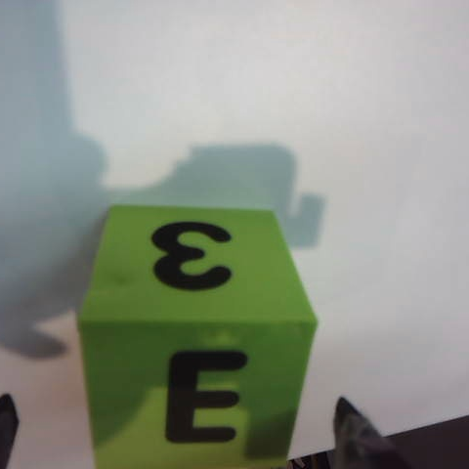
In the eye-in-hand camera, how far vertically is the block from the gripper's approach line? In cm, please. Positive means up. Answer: 1.9
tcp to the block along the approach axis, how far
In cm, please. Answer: 0.7
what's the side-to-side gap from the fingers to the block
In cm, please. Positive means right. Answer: 0.6
